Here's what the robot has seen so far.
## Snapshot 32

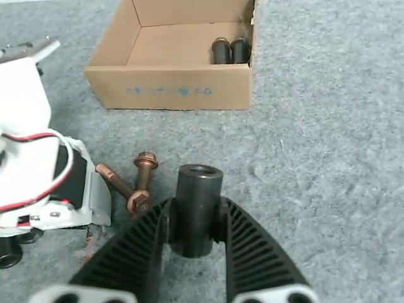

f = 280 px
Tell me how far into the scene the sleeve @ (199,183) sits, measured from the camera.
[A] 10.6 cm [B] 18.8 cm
A
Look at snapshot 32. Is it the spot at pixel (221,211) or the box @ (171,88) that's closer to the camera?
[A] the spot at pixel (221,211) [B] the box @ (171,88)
A
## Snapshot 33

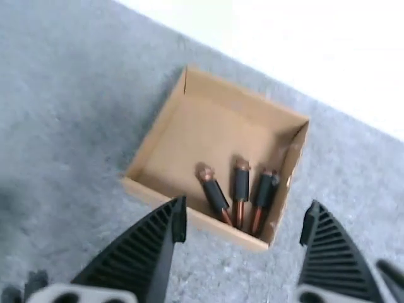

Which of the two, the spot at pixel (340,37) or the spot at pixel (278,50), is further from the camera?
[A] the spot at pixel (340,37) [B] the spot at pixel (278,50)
B
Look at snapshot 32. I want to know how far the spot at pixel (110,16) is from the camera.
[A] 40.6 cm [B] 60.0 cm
A
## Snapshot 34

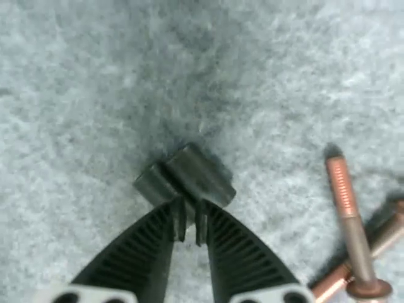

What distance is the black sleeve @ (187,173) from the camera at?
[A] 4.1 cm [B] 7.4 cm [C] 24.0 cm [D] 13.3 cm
D
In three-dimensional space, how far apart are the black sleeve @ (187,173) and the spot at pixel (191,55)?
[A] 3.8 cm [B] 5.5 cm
B
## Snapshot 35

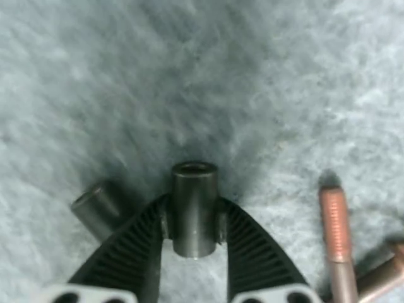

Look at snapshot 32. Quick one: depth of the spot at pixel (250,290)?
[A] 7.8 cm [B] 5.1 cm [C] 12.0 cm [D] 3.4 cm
A
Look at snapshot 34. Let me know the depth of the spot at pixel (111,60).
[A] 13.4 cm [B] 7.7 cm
A
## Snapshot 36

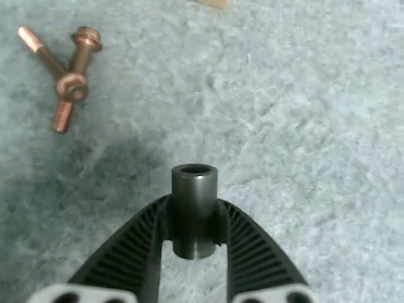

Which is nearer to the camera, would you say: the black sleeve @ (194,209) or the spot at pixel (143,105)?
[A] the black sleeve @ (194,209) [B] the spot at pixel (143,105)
A
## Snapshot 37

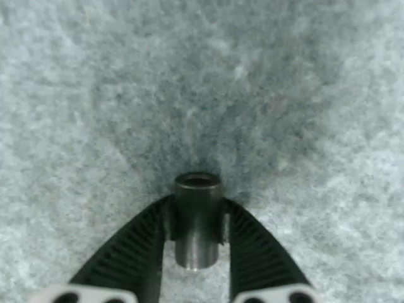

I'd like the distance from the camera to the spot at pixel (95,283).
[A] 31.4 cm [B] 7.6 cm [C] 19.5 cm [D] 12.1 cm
B
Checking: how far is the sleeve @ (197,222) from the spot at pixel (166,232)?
1.3 cm
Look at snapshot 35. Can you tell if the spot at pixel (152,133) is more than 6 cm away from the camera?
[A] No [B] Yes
B
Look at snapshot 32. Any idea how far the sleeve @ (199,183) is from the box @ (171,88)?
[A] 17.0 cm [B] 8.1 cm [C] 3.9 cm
A
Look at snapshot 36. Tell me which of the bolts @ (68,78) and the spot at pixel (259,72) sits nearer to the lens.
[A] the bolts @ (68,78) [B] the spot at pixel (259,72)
A
